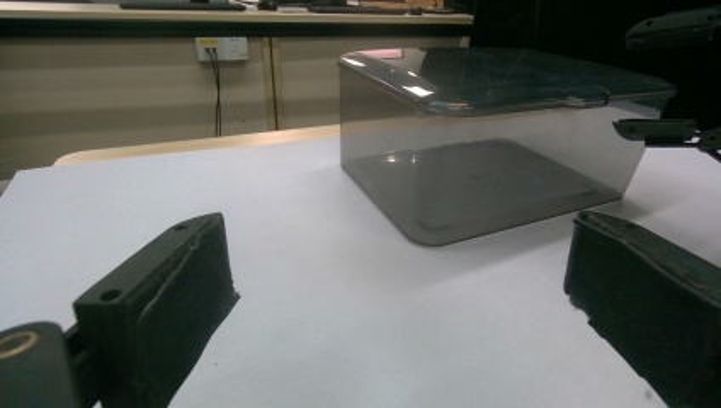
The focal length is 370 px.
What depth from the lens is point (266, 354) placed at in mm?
180

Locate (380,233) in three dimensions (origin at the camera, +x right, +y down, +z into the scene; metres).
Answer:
(0.014, 0.021, 0.271)

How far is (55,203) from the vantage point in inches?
11.48

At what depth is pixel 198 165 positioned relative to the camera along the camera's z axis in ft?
1.176

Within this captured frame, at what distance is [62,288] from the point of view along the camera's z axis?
213mm

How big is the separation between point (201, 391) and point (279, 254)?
0.099 m

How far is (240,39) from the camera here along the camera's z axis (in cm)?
130.1

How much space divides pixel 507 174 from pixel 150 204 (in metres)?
0.272

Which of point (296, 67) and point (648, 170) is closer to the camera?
point (648, 170)

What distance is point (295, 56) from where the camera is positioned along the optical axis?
1452 millimetres

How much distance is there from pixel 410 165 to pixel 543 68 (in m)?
0.153

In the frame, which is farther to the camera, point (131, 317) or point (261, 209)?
point (261, 209)

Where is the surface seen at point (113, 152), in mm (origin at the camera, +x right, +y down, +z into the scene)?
(-299, -63, 441)

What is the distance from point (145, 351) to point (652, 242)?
3.81 inches

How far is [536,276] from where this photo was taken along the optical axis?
23.8cm

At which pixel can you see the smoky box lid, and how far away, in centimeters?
[510, 77], 26.2 centimeters

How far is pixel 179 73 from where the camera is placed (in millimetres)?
1284

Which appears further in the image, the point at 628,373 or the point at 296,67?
the point at 296,67
